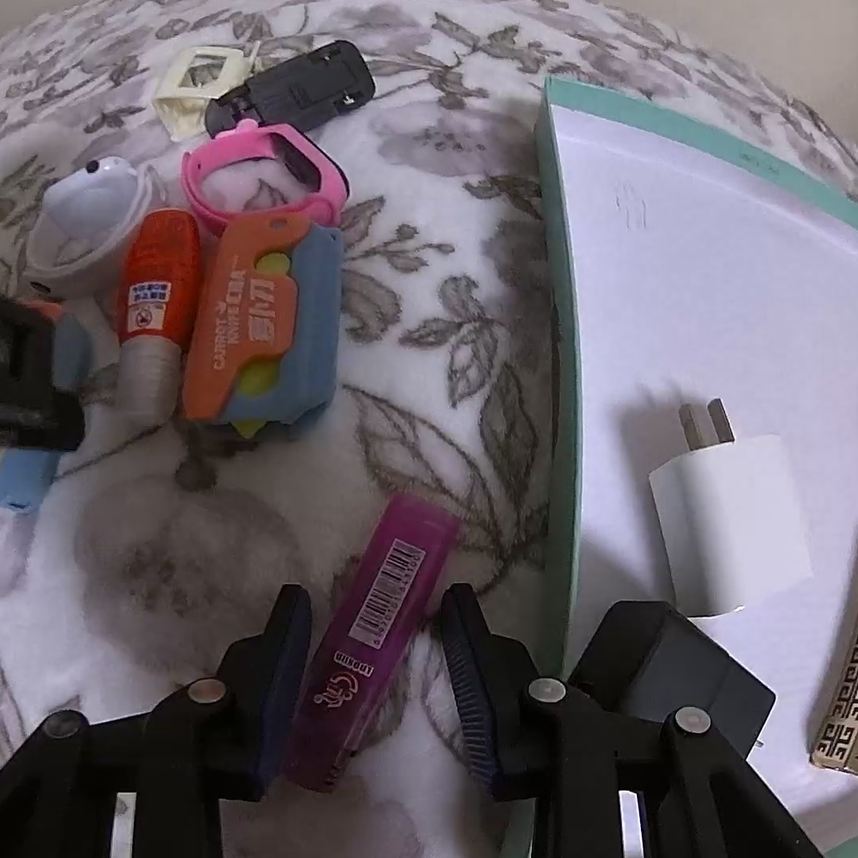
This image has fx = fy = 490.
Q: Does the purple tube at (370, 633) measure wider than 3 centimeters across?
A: no
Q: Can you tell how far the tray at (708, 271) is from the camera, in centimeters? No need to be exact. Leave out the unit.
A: 14
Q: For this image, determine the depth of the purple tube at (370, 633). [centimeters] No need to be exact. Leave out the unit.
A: 11
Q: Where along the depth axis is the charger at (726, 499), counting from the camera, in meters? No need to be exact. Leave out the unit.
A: 0.10
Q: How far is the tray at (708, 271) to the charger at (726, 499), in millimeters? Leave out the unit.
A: 104
